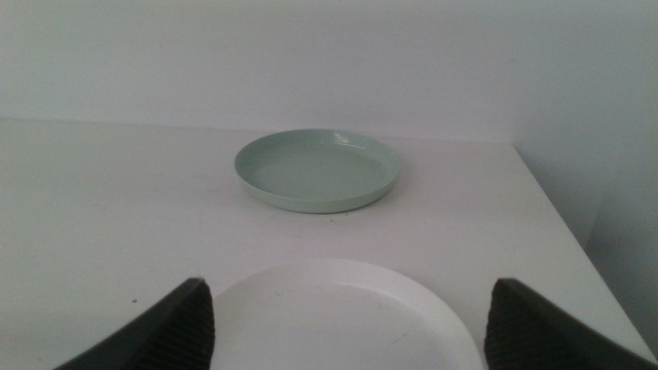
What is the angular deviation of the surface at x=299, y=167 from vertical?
90°
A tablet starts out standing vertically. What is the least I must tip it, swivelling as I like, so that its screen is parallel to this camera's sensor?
29°
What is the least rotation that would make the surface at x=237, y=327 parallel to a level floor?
2°
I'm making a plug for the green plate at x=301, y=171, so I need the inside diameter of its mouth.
7.0 inches
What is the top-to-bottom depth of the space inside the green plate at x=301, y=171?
0.7 inches
